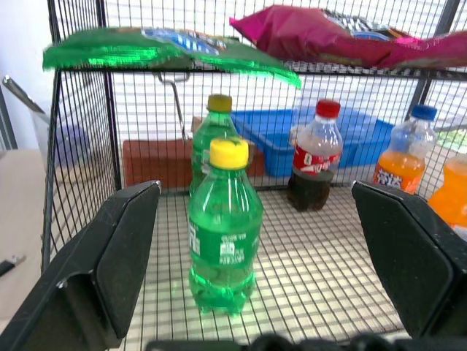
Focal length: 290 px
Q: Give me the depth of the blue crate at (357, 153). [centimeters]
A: That's 54.3 centimeters.
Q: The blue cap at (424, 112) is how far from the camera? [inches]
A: Depth: 15.1 inches.
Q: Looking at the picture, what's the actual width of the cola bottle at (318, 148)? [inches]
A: 2.3 inches
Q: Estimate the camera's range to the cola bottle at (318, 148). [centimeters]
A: Around 37.8 centimeters.
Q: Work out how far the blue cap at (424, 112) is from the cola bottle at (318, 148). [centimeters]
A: Roughly 15.5 centimeters in a straight line.
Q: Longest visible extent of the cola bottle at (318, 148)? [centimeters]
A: around 15.5 centimeters
